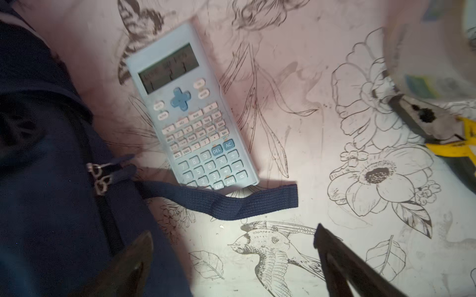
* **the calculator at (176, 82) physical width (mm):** 79
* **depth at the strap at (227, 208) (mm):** 166
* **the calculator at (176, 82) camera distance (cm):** 16.7
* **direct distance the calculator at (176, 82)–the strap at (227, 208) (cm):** 12.9
